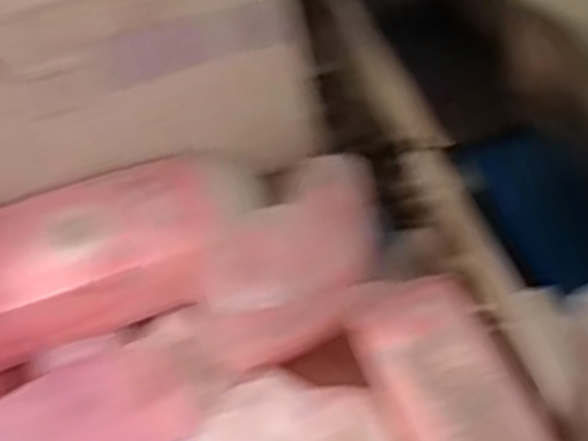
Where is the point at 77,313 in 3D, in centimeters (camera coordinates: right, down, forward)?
(-18.8, 8.2, 80.2)

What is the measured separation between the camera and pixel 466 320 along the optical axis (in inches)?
25.23

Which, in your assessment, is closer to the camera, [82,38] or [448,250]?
[448,250]

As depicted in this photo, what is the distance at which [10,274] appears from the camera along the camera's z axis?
0.797 m

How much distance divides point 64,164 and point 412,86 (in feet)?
1.086

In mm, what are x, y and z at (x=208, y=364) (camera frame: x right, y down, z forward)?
(-75, 135, 812)

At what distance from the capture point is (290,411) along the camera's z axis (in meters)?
0.739

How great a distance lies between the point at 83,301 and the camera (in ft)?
2.630

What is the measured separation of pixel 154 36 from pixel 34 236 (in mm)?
212

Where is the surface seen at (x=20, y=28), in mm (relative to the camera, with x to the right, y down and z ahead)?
(-233, -171, 782)

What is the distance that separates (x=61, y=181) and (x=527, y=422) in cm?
47.9

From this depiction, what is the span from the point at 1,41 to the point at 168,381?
1.093ft

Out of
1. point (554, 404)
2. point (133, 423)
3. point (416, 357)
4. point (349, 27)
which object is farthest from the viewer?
point (349, 27)

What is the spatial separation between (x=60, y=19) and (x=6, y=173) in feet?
0.479

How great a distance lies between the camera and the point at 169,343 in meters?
0.814

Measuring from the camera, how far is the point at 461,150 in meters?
0.764

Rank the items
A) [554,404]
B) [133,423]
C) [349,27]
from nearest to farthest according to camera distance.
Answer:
[554,404]
[133,423]
[349,27]

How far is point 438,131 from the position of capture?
2.530 feet

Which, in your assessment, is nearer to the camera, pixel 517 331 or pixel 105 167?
pixel 517 331

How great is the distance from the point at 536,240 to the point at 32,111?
47.1 centimetres

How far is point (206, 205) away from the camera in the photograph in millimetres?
833

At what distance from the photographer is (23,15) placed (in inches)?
30.70

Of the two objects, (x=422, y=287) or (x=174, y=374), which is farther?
(x=174, y=374)
